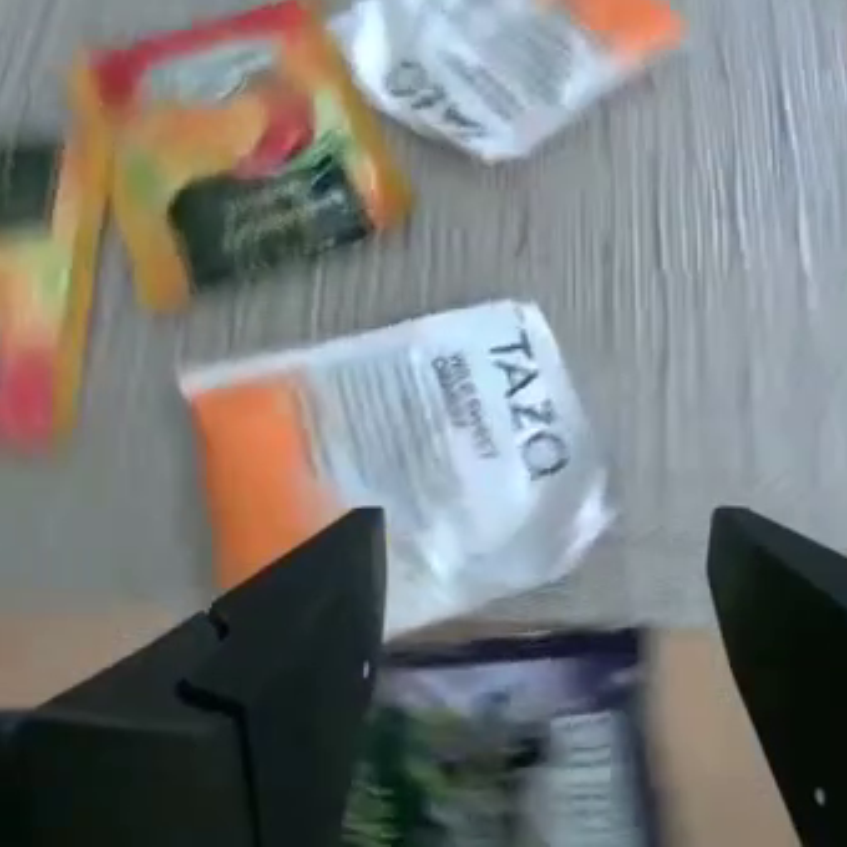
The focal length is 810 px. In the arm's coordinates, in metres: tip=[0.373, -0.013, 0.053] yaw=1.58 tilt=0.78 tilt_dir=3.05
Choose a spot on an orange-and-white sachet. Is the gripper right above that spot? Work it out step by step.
Orange-and-white sachet: pixel (397, 462)
Where the gripper would land: (505, 614)
Offset right in the image ≈ -0.024 m
Offset up in the image ≈ 0.030 m
Image right, in the arm's axes = (cos(yaw), sin(yaw)) = (cos(1.58), sin(1.58)) = (-0.009, 1.000)
Image up, in the arm's axes = (-sin(yaw), cos(yaw)) = (-1.000, -0.009)
Move = offset right × image right + offset up × image up = -0.024 × (-0.009, 1.000) + 0.030 × (-1.000, -0.009) = (-0.030, -0.024) m
New position = tip + move = (0.373, -0.013) + (-0.030, -0.024) = (0.343, -0.037) m
Length of the move = √((-0.030)² + (-0.024)²) = 0.038 m
Lined up (within 0.02 m)? 0.038 ≥ 0.02, so no
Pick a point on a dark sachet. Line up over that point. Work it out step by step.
Dark sachet: pixel (494, 736)
Where the gripper would land: (505, 614)
Offset right in the image ≈ -0.002 m
Offset up in the image ≈ -0.024 m
Image right, in the arm's axes = (cos(yaw), sin(yaw)) = (cos(1.58), sin(1.58)) = (-0.009, 1.000)
Image up, in the arm's axes = (-sin(yaw), cos(yaw)) = (-1.000, -0.009)
Move = offset right × image right + offset up × image up = -0.002 × (-0.009, 1.000) + (-0.024) × (-1.000, -0.009) = (0.024, -0.002) m
New position = tip + move = (0.373, -0.013) + (0.024, -0.002) = (0.397, -0.015) m
Length of the move = √(0.024² + (-0.002)²) = 0.024 m
Lined up already (within 0.02 m)? 0.024 ≥ 0.02, so no
